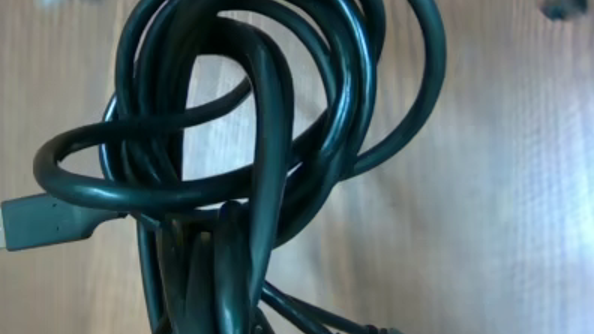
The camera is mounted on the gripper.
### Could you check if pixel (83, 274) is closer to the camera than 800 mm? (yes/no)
Yes

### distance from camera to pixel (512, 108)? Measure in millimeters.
The camera is 330 mm from pixel (512, 108).

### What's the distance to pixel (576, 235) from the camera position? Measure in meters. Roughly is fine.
0.32 m.

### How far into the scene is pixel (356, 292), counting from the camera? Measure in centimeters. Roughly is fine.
33 cm.

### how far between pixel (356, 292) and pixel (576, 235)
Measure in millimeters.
136 mm or so.

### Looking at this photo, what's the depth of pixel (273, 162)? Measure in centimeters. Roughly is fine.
Around 9 cm.

